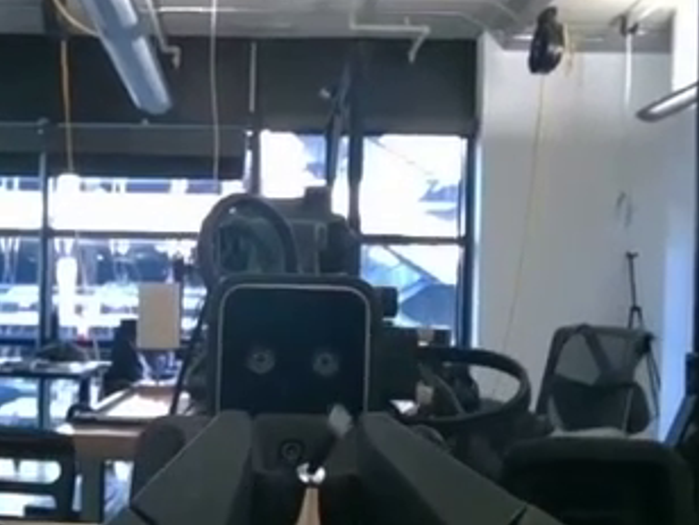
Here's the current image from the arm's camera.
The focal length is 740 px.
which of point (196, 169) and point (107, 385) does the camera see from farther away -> That's point (196, 169).
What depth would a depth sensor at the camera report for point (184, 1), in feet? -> It's about 14.2 ft away.
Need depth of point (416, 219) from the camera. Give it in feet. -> It's 15.6 ft away.
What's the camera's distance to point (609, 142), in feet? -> It's roughly 15.5 ft from the lens.
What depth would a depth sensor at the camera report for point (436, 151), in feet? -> I'd estimate 15.7 ft.
